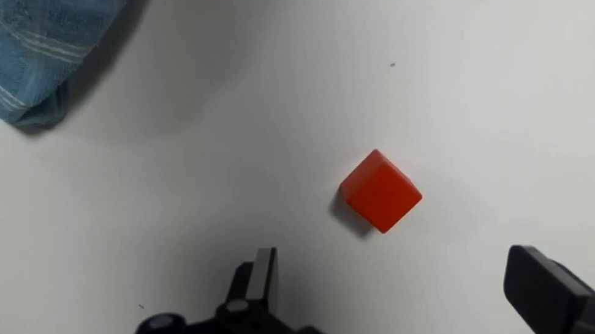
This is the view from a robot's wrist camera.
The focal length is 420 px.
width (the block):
63 mm
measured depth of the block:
366 mm
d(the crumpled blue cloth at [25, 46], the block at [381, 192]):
300 mm
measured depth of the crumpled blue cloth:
313 mm
